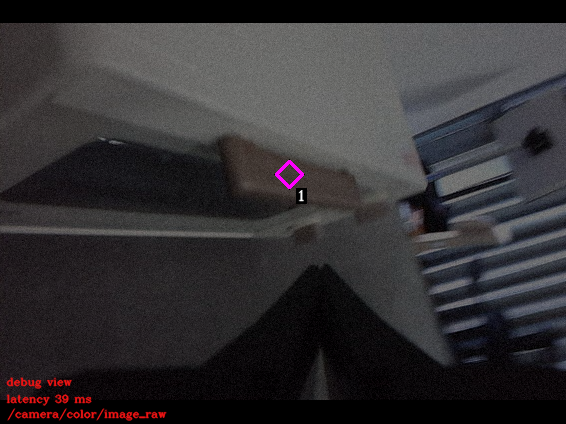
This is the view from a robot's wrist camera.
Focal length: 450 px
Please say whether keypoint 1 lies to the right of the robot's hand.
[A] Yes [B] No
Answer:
[B]
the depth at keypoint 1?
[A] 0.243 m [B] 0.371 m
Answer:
[A]
